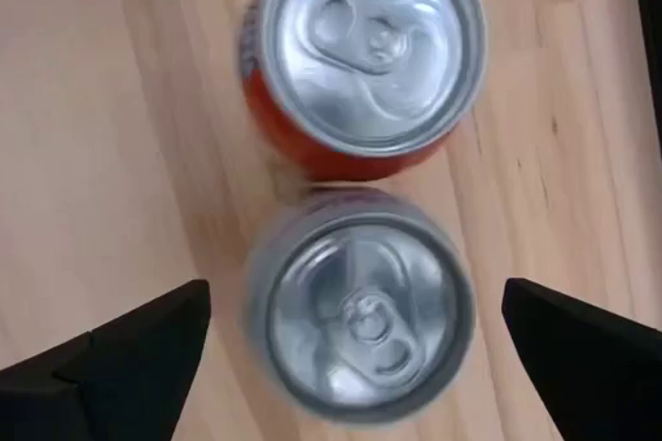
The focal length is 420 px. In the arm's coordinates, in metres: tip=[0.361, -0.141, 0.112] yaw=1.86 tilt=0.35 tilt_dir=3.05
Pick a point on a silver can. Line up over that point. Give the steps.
Silver can: at (359, 309)
Spot straight below the gripper: (362, 293)
Error right in the picture: about -0.003 m
Error up in the picture: about -0.002 m
Picture right, in the arm's axes = (cos(yaw), sin(yaw)) = (cos(1.86), sin(1.86)) = (-0.285, 0.958)
Picture up, in the arm's axes = (-sin(yaw), cos(yaw)) = (-0.958, -0.285)
Move = error right * picture right + error up * picture up = -0.003 * (-0.285, 0.958) + (-0.002) * (-0.958, -0.285) = (0.003, -0.002) m
Goal = tip + move = (0.361, -0.141) + (0.003, -0.002) = (0.364, -0.143) m
Length of the move = sqrt(0.003^2 + (-0.002)^2) = 0.004 m
Already lined up (within 0.02 m)? 0.004 < 0.02, so yes
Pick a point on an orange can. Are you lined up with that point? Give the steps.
Orange can: at (359, 66)
Spot straight below the gripper: (362, 293)
Error right in the picture: about -0.003 m
Error up in the picture: about 0.055 m
Picture right, in the arm's axes = (cos(yaw), sin(yaw)) = (cos(1.86), sin(1.86)) = (-0.285, 0.958)
Picture up, in the arm's axes = (-sin(yaw), cos(yaw)) = (-0.958, -0.285)
Move = error right * picture right + error up * picture up = -0.003 * (-0.285, 0.958) + 0.055 * (-0.958, -0.285) = (-0.052, -0.019) m
Goal = tip + move = (0.361, -0.141) + (-0.052, -0.019) = (0.309, -0.160) m
Length of the move = sqrt((-0.052)^2 + (-0.019)^2) = 0.055 m
Lined up (within 0.02 m)? 0.055 >= 0.02, so no
